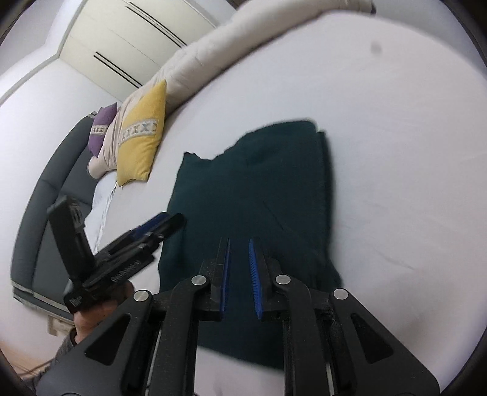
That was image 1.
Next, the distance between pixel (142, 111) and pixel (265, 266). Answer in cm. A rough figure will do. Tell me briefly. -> It's about 69 centimeters.
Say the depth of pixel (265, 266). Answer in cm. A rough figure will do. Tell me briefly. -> Maybe 9 centimeters.
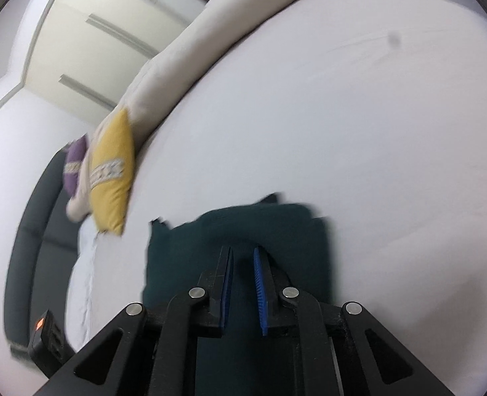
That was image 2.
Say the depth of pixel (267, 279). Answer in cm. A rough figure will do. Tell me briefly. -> Depth: 9 centimeters.
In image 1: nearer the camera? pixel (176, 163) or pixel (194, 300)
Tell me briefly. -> Pixel (194, 300).
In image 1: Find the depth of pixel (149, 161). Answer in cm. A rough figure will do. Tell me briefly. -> Roughly 59 centimeters from the viewpoint.
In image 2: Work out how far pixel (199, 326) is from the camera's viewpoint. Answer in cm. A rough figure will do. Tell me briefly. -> The depth is 6 centimeters.
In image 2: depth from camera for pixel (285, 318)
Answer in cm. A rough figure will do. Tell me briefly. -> The depth is 7 centimeters.
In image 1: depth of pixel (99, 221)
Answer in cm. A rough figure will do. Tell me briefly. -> Pixel (99, 221) sits about 93 centimeters away.
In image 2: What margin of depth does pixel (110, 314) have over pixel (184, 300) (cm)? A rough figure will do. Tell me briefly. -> Pixel (110, 314) is 33 centimeters farther back.
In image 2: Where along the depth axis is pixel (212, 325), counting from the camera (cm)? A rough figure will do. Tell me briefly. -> Looks like 6 centimeters.
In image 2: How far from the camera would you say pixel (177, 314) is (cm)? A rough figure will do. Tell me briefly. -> Looks like 6 centimeters.
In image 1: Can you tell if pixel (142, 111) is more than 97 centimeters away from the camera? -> No.
